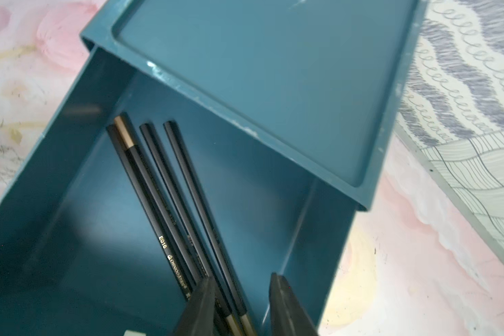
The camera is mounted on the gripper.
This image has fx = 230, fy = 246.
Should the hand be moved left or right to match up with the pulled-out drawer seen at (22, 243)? Left.
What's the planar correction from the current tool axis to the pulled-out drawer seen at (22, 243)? Left: 13.8 cm / down: 2.1 cm.
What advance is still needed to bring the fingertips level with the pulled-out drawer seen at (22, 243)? ~4.3 cm.
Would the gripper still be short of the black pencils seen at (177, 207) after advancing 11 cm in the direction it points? Nope.
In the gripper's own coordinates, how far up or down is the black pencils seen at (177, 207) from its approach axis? Down: 2.2 cm.
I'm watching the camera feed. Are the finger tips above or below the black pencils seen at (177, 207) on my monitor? Below.
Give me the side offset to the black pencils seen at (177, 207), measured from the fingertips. Left: 4.9 cm.
